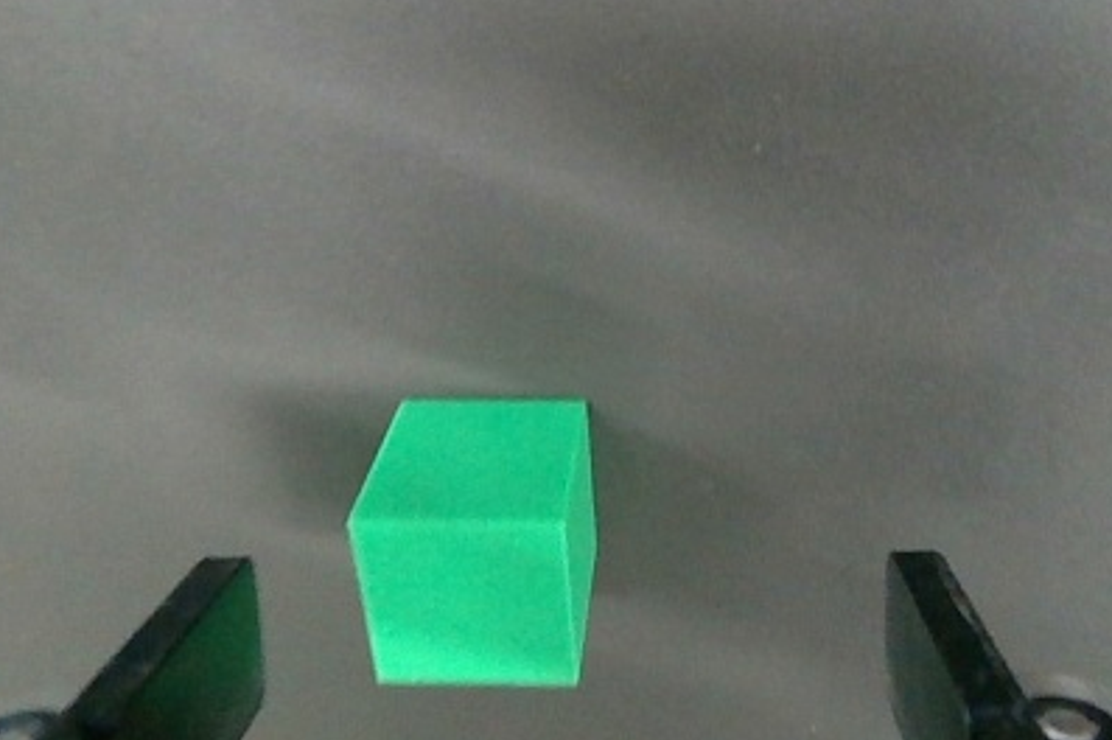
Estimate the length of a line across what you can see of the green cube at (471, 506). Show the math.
Real span ≈ 4.8 cm
Opposite edges: (471, 399), (471, 685)
Apparent span = 685 − 399 = 286 px
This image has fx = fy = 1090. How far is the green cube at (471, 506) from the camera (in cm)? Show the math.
Depth = focal length × real span ÷ apparent span = 1090 × 4.8 ÷ 286 = 18.3 cm
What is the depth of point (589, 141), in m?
0.18
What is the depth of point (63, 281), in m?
0.19
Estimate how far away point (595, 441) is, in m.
0.20
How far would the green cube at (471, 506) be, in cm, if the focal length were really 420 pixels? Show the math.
Depth = focal length × real span ÷ apparent span = 420 × 4.8 ÷ 286 = 7.0 cm
